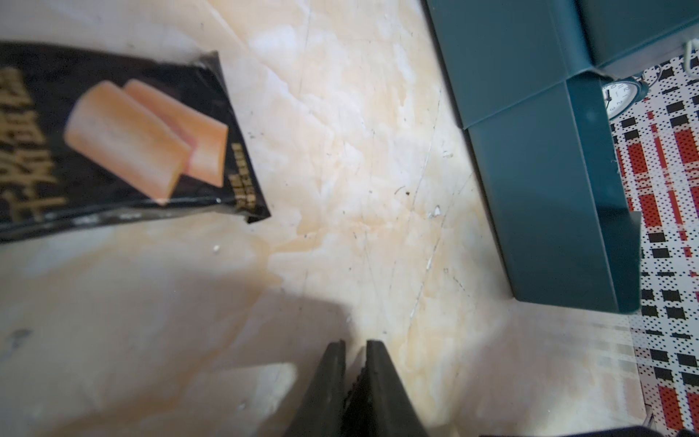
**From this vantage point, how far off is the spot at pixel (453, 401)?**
Around 13.8 centimeters

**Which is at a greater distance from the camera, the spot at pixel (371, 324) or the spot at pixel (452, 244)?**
The spot at pixel (452, 244)

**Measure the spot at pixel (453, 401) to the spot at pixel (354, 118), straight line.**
Around 15.5 centimeters

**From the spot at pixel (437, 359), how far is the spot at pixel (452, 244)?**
Around 6.5 centimeters

